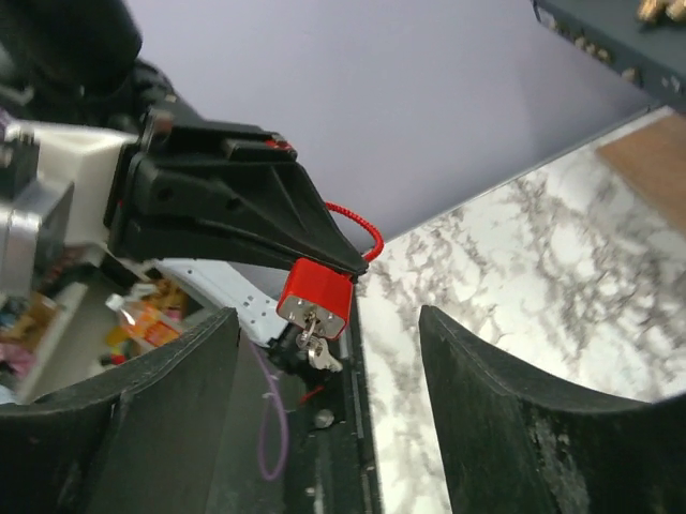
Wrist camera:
Of the spot at pixel x=488, y=357 and the spot at pixel x=338, y=275, which sits deeper in the scene?
=> the spot at pixel x=338, y=275
Of the spot at pixel x=298, y=95 and the spot at pixel x=38, y=170, which sits deeper in the scene?
=> the spot at pixel x=298, y=95
Of the spot at pixel x=10, y=254 and the spot at pixel x=534, y=184, which sits deeper in the scene?
=> the spot at pixel x=534, y=184
Kindly provide the distance between the spot at pixel x=38, y=170 and the spot at pixel x=488, y=357.
=> 18.6cm
I'm wondering how far the spot at pixel x=10, y=254 is from the spot at pixel x=471, y=60.
=> 69.8cm
So how far away from us is the spot at pixel x=471, y=60 in this picture?
=> 68.0cm
Can you measure the spot at pixel x=338, y=275 to the spot at pixel x=298, y=95?
=> 55.7cm
